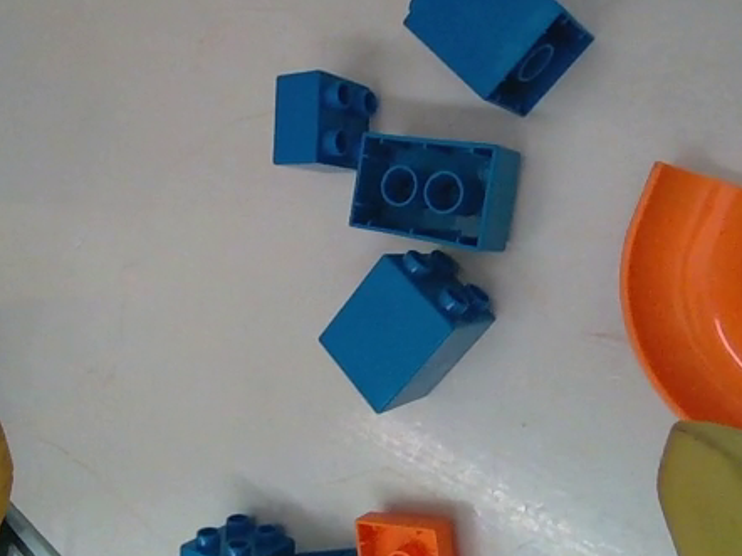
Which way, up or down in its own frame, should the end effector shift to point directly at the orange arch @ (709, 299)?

down

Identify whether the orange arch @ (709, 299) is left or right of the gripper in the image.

right

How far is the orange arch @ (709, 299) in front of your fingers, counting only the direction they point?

around 2.8 inches

